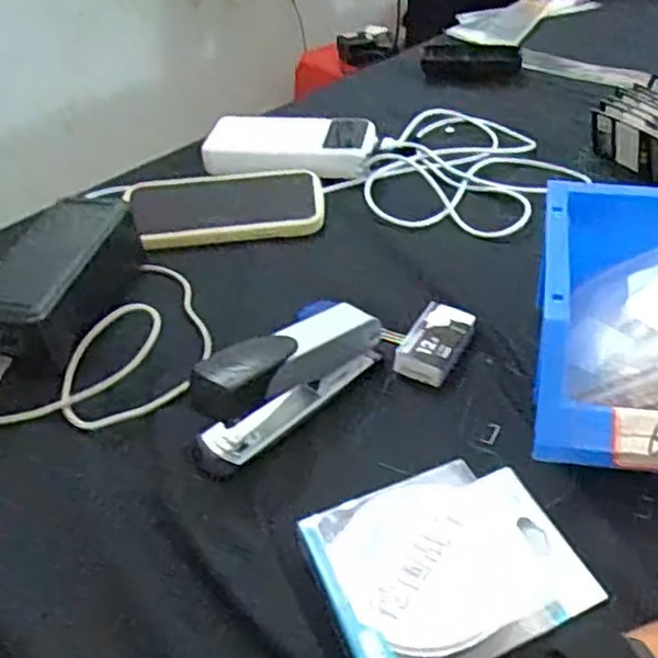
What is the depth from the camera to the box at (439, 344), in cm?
44.5
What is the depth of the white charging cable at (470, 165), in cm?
61.7
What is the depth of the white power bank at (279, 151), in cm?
61.6
